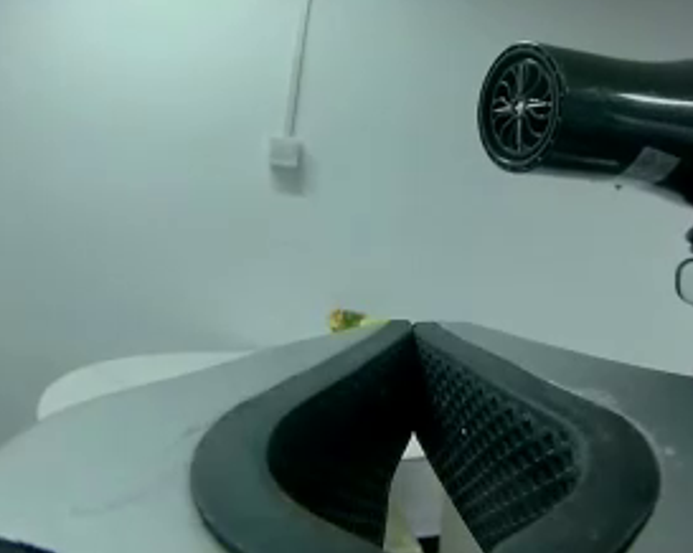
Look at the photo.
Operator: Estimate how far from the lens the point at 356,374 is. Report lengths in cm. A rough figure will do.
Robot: Approximately 10 centimeters
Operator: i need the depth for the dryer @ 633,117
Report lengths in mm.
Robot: Approximately 102 millimeters
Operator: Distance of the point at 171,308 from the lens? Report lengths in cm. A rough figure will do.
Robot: Approximately 115 centimeters
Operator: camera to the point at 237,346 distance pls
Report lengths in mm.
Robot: Approximately 1177 millimeters
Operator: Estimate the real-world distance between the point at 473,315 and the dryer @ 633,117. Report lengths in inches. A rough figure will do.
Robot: Approximately 45 inches
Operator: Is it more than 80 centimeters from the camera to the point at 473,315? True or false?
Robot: True
